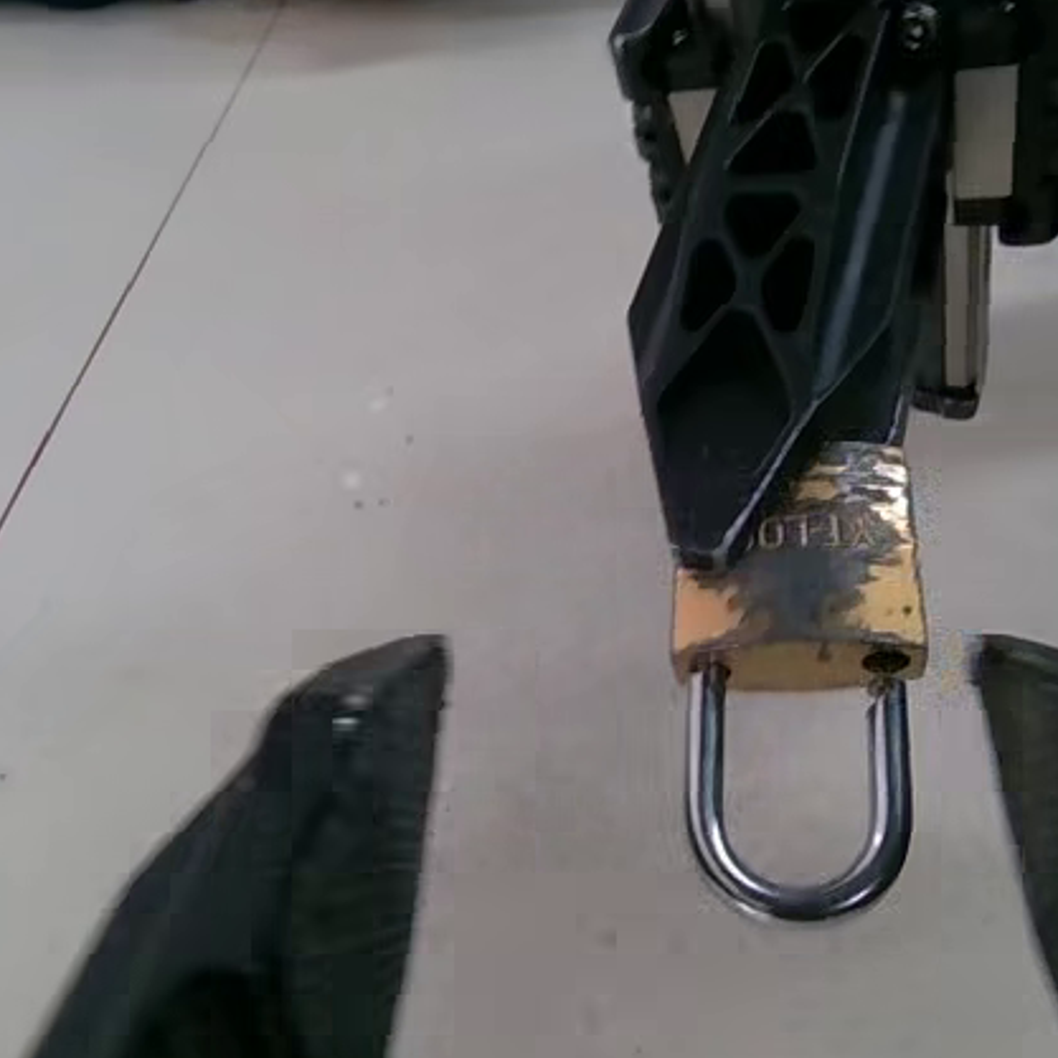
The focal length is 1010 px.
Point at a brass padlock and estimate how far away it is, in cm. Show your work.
Pixel: (815, 612)
Endpoints: (799, 478), (799, 919)
Size in pixels = 919 - 478 = 441 px
Real size ~ 4.2 cm
Depth = focal length * real size / size in pixels = 1010 * 4.2 / 441 = 9.6 cm
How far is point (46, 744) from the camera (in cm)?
22.6
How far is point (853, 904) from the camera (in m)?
0.086
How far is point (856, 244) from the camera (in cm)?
10.4
